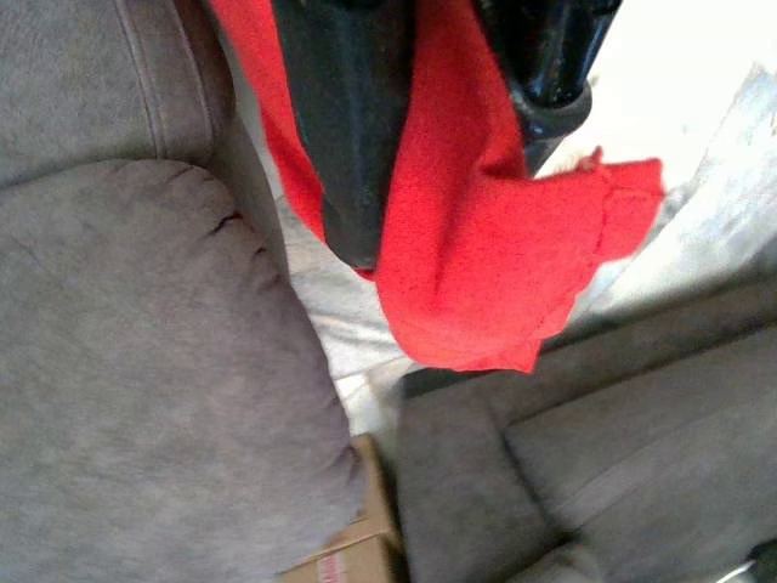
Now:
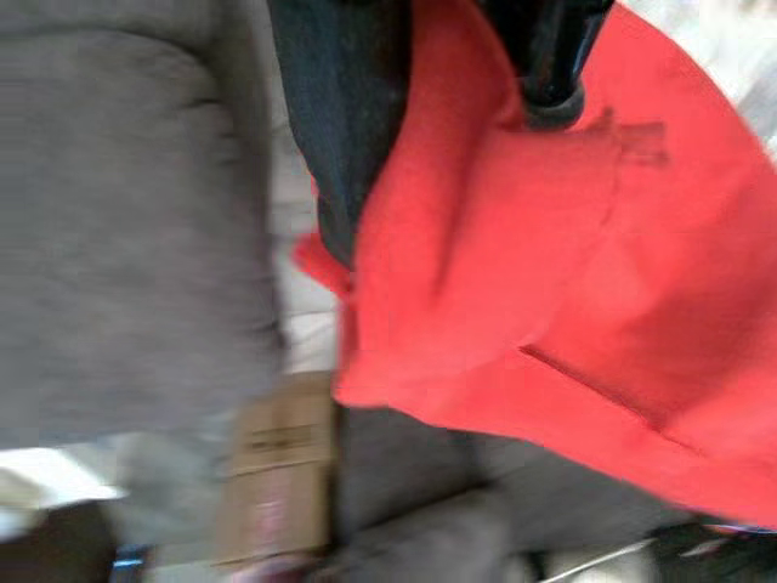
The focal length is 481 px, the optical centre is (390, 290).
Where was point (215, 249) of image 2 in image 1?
[273, 391]
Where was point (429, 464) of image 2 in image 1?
[502, 525]
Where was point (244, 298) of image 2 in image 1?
[313, 435]
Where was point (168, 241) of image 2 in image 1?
[218, 395]
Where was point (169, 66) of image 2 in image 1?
[184, 189]
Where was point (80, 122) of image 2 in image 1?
[95, 278]
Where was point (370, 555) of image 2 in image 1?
out of view
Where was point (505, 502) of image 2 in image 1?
[594, 552]
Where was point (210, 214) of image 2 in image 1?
[261, 352]
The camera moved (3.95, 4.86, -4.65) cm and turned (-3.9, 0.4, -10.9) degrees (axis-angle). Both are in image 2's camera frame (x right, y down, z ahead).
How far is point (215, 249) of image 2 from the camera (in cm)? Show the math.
In image 1: (273, 391)
Lens distortion: small
Corrected for the turn = (273, 391) rotated by (3.9, -0.4, 10.9) degrees = (257, 334)
Shift in y = 334 - 249 = 85 px
Pixels from centre = 334 - 290 = 44 px
Depth = (focal length * move down - pixels from centre * move ahead) / shift = (481 * 4.86 - 44 * (-4.65)) / 85 = (2337.66 - (-204.6)) / 85 = 2542.26 / 85 = 29.9 cm
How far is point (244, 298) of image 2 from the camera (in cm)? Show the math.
In image 1: (313, 435)
Lens distortion: small
Corrected for the turn = (313, 435) rotated by (3.9, -0.4, 10.9) degrees = (288, 383)
Shift in y = 383 - 298 = 85 px
Pixels from centre = 383 - 290 = 93 px
Depth = (focal length * move down - pixels from centre * move ahead) / shift = (481 * 4.86 - 93 * (-4.65)) / 85 = (2337.66 - (-432.45)) / 85 = 2770.11 / 85 = 32.6 cm
